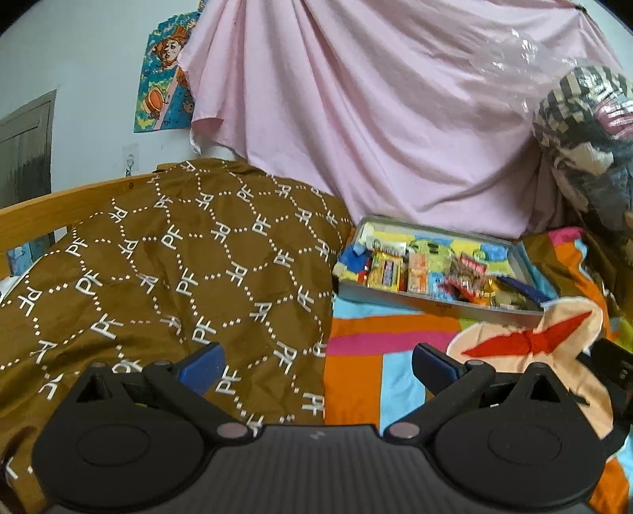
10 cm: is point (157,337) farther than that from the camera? Yep.
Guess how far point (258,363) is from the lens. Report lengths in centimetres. About 29.4 cm.
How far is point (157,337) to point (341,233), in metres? About 0.375 m.
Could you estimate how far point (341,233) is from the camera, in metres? About 0.533 m.
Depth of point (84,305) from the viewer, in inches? About 8.5 in.
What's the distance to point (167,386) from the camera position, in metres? About 0.076 m.
